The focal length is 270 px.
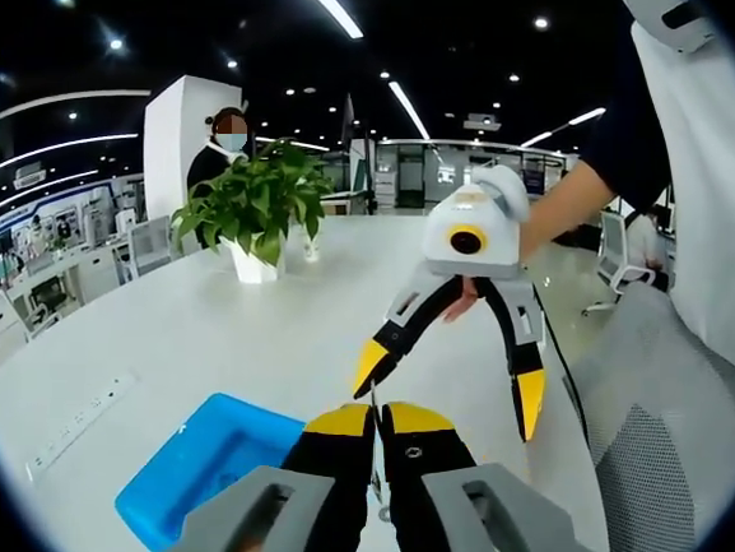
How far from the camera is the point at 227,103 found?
265.8 centimetres

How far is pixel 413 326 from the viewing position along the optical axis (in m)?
0.216

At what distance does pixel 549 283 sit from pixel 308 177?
2.997 meters

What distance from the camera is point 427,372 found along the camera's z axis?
315mm

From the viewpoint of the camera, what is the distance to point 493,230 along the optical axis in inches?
6.67

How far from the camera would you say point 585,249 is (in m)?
3.898

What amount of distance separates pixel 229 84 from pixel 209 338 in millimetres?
3858

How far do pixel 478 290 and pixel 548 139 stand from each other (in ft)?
21.232

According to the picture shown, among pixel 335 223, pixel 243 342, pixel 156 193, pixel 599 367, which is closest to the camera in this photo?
pixel 599 367

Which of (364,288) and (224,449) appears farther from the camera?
(364,288)

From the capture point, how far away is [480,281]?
20.8cm

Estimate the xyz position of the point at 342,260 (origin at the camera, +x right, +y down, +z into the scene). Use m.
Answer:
(-0.075, -0.045, 0.790)

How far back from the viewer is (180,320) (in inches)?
17.48

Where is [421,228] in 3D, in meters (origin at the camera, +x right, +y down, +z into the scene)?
(0.258, -0.229, 1.274)

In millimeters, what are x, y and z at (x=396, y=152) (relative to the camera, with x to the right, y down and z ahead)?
(615, -2669, 5353)

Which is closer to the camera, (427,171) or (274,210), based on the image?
(274,210)

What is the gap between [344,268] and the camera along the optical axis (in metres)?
0.719

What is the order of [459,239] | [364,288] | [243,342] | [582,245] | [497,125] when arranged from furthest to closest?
[497,125] > [582,245] > [364,288] > [243,342] > [459,239]

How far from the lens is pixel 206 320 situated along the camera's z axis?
1.477 ft

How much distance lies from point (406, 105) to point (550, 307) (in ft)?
13.419

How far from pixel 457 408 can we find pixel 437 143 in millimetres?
5948

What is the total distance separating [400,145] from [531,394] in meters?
5.944

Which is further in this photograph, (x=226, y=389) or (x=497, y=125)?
(x=497, y=125)
